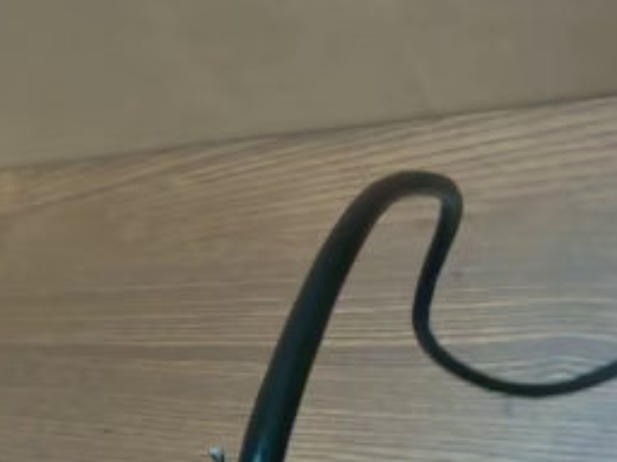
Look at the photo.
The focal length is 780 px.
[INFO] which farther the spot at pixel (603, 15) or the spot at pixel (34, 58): the spot at pixel (34, 58)
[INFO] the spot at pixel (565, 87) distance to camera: 49cm
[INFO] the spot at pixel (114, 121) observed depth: 60cm
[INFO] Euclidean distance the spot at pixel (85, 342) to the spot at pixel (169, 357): 8cm
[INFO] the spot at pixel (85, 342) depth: 56cm
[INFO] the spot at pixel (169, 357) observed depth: 52cm
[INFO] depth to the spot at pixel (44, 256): 62cm
